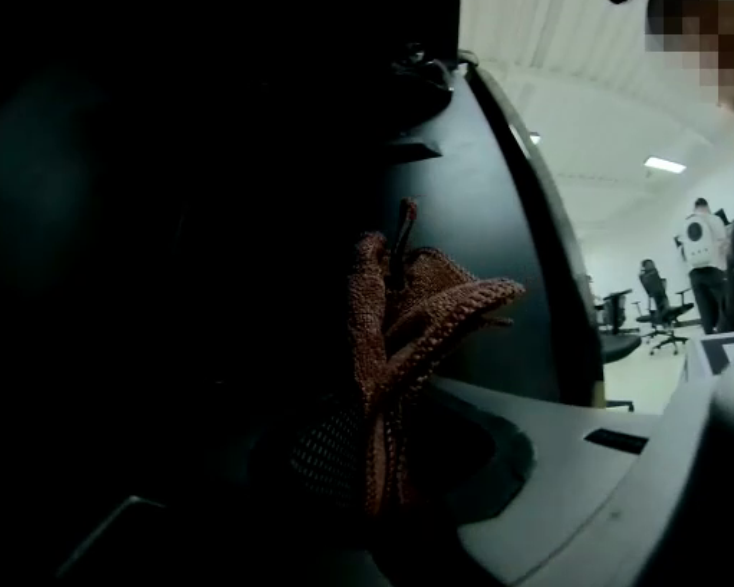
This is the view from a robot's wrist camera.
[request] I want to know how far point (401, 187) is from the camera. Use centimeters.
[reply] 14.3 centimeters, roughly.
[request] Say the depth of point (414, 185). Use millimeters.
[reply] Approximately 142 millimeters.
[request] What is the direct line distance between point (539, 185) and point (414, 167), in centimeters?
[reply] They're about 10.6 centimeters apart.
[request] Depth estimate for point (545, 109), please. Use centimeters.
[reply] The depth is 130.5 centimeters.
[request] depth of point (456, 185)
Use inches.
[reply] It's roughly 5.4 inches from the lens.
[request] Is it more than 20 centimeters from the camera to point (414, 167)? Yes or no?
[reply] No.
